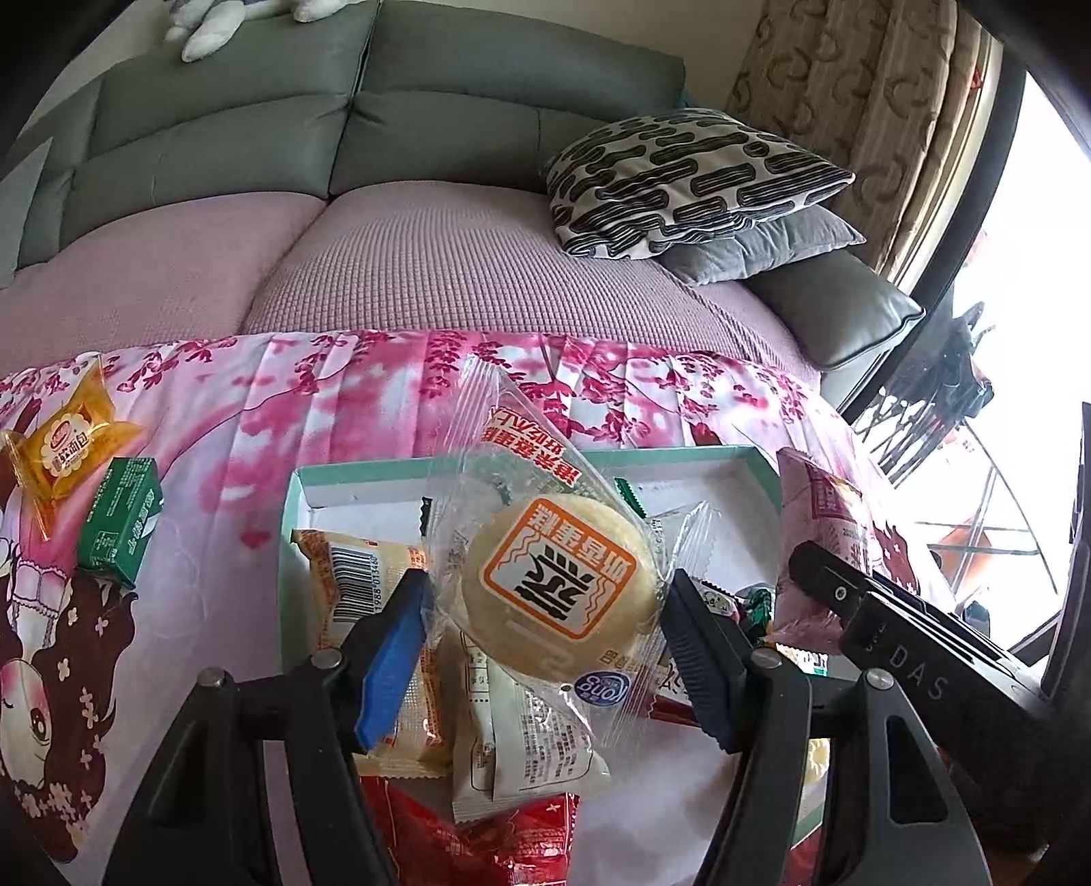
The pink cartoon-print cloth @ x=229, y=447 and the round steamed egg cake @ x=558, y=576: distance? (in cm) Around 21.6 centimeters
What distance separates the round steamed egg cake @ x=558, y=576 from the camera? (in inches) Around 3.8 inches
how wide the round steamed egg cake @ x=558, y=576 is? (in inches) Around 1.9 inches
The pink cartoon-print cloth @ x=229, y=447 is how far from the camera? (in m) Around 0.196 meters
